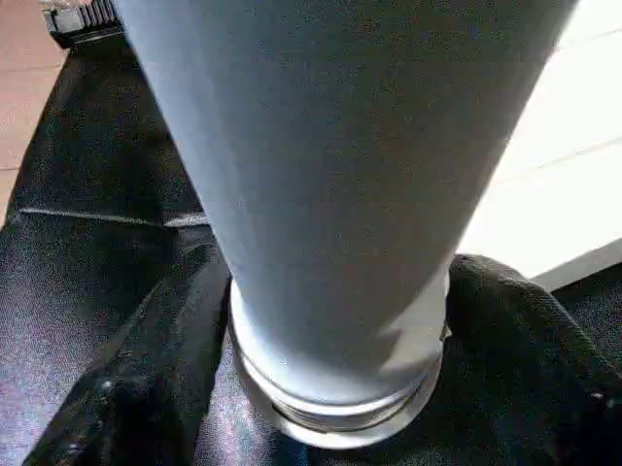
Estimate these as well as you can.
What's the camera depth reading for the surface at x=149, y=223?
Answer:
approx. 16.3 cm
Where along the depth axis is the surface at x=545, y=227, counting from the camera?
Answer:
approx. 14.0 cm
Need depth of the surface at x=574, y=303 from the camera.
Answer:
approx. 13.9 cm
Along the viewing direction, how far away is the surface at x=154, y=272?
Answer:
approx. 15.1 cm
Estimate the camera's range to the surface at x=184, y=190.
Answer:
approx. 17.3 cm
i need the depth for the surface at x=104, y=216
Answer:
approx. 16.6 cm
